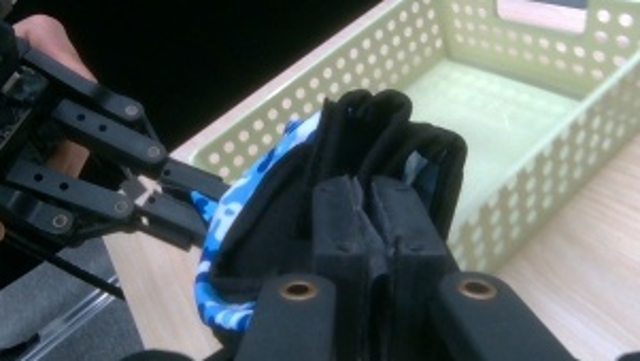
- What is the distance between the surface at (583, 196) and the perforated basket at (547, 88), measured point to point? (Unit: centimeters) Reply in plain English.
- Looks like 11.7 cm.
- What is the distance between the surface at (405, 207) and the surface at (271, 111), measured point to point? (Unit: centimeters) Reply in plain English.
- Looks like 30.4 cm.
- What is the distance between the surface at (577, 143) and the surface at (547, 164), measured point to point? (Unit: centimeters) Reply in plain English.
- Looks like 2.6 cm.
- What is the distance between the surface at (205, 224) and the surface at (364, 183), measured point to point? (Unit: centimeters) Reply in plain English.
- Looks like 9.8 cm.
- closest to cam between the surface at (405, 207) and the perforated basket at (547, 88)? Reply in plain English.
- That's the surface at (405, 207).
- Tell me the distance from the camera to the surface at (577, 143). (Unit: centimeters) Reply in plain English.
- It's roughly 27.2 cm from the lens.
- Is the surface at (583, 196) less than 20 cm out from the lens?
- No.
